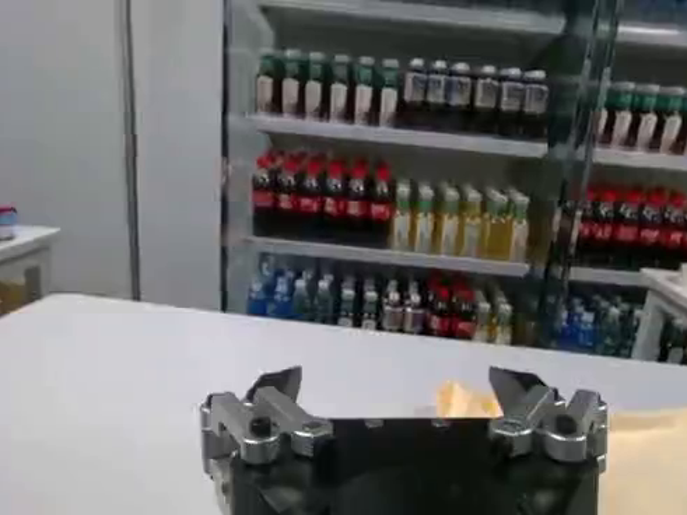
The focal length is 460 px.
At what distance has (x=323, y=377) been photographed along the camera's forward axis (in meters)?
0.554

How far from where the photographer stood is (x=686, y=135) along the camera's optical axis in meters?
1.307

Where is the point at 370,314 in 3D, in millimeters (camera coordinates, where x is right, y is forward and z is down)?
(86, 1462, 180)

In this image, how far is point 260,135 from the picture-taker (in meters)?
1.635

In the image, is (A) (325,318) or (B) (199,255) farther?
(B) (199,255)

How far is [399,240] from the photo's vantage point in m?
1.404

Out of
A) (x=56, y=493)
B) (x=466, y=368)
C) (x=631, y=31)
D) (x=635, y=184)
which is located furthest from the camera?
(x=635, y=184)

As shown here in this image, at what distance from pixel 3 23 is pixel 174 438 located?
2222 mm

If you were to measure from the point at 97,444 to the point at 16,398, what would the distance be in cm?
12.5

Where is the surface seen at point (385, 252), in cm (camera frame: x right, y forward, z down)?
(12.8, 138.2, -1.5)

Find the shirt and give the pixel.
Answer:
(677, 455)

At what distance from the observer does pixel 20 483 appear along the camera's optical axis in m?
0.371

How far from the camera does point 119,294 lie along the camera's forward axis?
2162 mm

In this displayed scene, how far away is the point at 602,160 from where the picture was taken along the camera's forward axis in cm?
128.5

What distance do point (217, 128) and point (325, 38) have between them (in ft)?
1.974

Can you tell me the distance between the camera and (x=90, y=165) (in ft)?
6.671

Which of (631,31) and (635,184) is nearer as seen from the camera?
(631,31)

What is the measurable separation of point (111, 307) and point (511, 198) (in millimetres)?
1132
